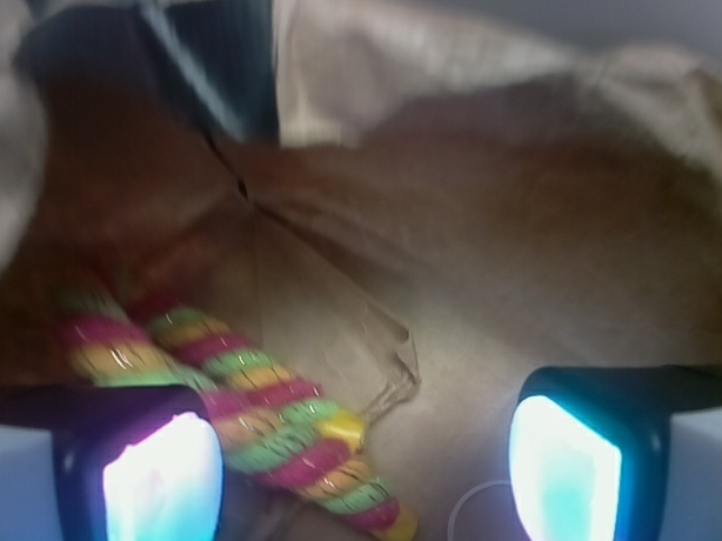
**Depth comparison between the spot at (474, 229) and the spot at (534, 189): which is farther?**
The spot at (474, 229)

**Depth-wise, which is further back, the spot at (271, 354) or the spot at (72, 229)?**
The spot at (271, 354)

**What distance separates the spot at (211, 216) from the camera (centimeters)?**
Roughly 15.5cm

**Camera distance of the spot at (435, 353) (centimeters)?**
Roughly 14.0cm

